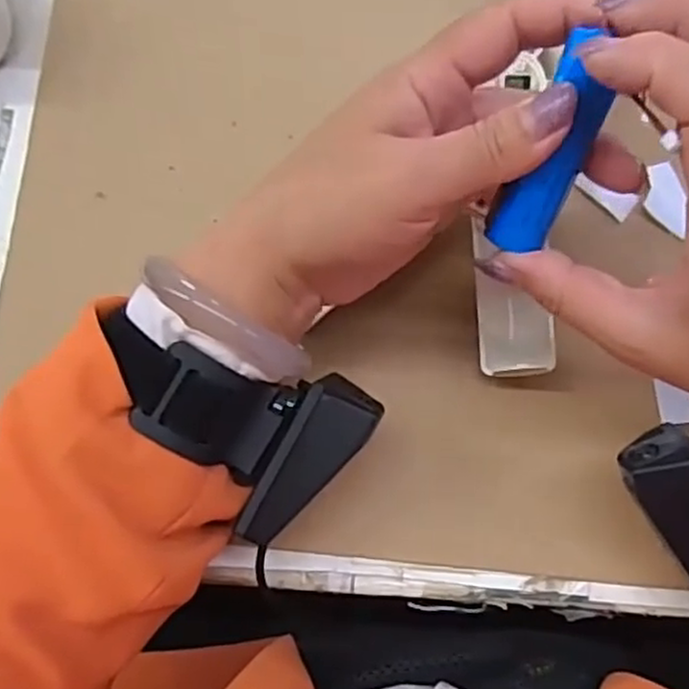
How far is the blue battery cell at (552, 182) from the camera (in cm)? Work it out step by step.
Endpoints: (605, 29), (504, 252)
Real size ≈ 8.1 cm
Size in pixels = sqrt((605 - 504)^2 + (252 - 29)^2) = 245 px
Focal length ≈ 740 px
Distance = focal length * real size / size in pixels = 740 * 8.1 / 245 = 24.5 cm
